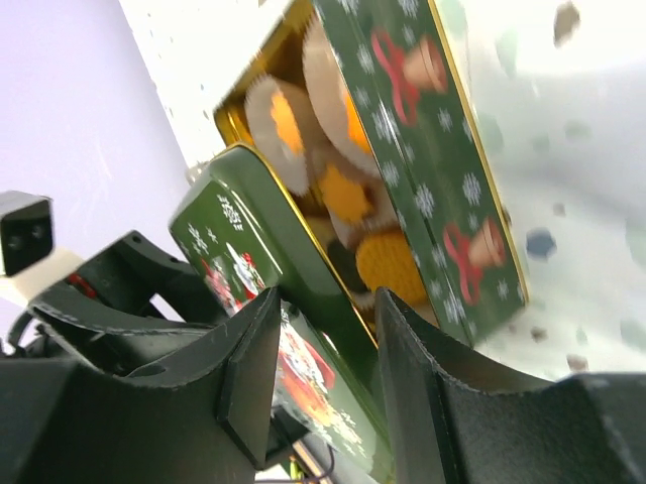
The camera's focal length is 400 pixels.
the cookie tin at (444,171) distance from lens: 16.3 cm
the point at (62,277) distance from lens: 26.3 cm
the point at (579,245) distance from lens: 15.7 cm
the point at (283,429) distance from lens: 63.7 cm
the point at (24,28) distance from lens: 55.1 cm
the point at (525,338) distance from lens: 20.6 cm
